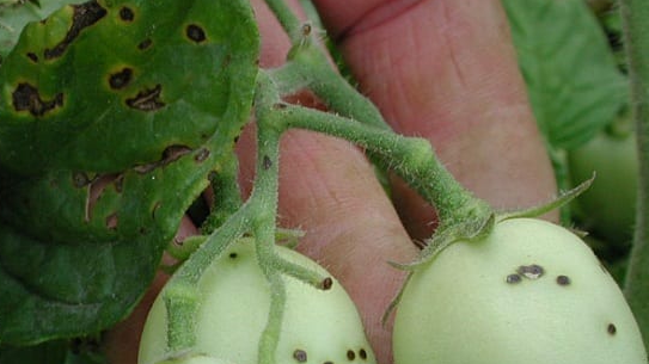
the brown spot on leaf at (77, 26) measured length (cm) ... 1.1
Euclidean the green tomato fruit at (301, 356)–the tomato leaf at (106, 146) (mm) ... 47
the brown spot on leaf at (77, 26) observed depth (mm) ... 276
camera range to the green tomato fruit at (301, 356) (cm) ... 26.4
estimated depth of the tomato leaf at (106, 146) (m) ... 0.286
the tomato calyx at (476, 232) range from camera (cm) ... 26.8
